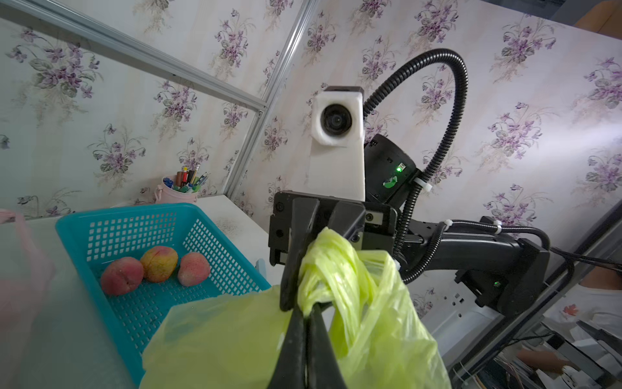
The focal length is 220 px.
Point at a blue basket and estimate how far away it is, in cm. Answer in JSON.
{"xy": [104, 235], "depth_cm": 43.2}
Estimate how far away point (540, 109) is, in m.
0.578
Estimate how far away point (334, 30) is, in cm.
77.7
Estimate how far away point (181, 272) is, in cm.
47.7
